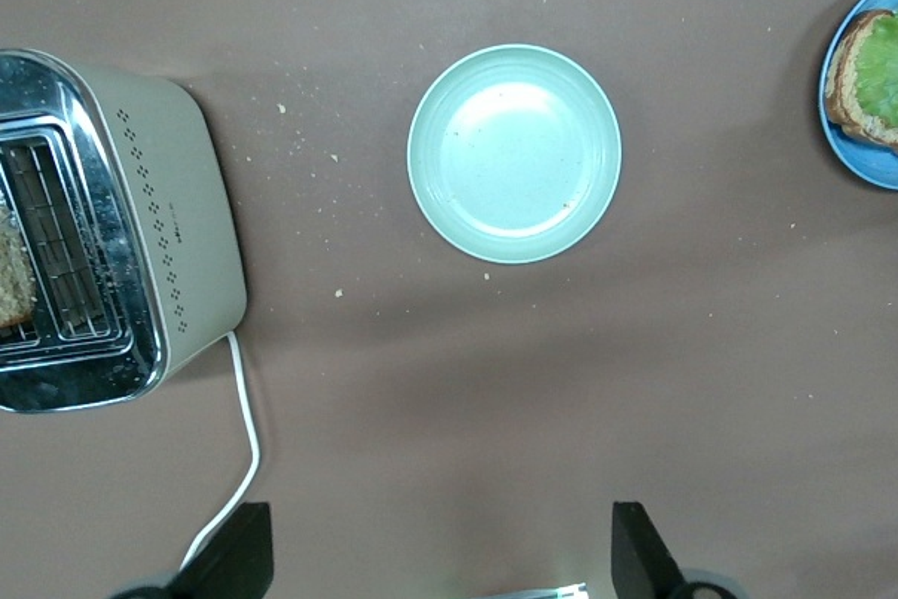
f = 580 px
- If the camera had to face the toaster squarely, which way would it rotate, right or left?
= left
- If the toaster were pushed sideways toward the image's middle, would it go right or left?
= right
